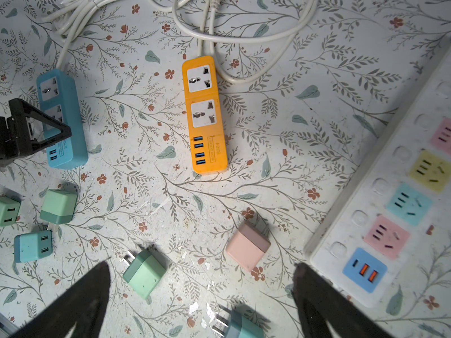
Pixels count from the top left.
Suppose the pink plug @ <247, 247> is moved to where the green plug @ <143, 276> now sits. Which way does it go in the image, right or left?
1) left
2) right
1) left
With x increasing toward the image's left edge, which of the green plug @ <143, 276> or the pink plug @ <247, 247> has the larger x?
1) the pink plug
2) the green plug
2) the green plug
